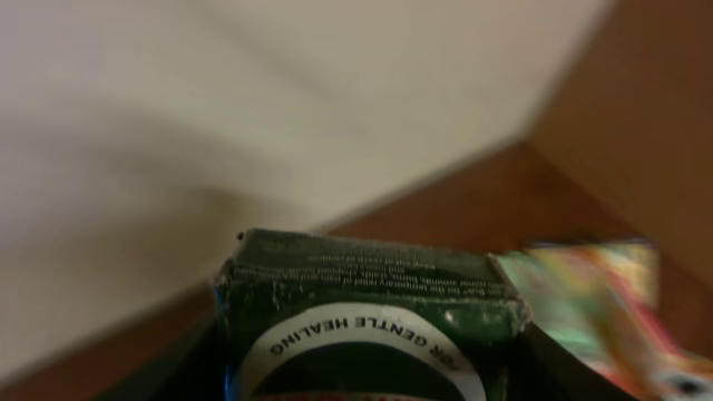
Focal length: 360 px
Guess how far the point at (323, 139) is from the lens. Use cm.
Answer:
28.1 cm
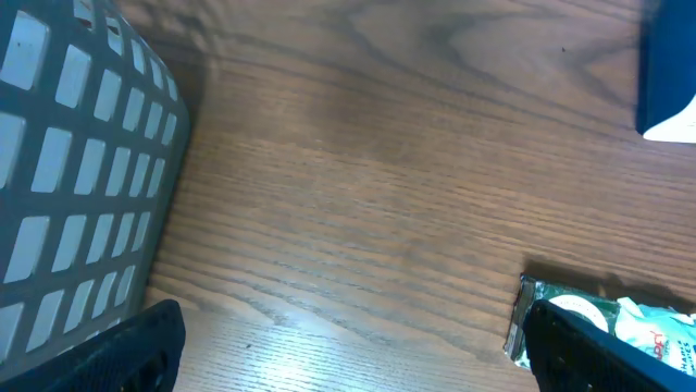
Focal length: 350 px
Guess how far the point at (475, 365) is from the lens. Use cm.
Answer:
27.2 cm
